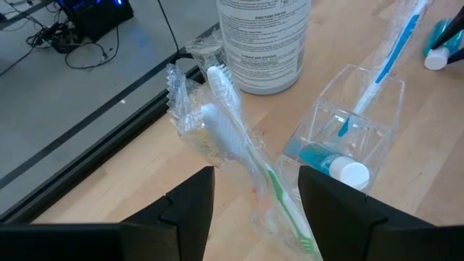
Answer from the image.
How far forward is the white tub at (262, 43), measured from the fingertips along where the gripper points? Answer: Approximately 17.6cm.
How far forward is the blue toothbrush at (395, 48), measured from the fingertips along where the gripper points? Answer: Approximately 12.2cm.
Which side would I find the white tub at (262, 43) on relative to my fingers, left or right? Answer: Right.
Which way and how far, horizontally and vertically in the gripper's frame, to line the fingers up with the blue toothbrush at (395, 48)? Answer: Right by 13.2cm, up by 5.6cm.
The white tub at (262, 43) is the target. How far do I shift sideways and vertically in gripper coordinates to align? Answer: Right by 2.1cm, up by 5.9cm.
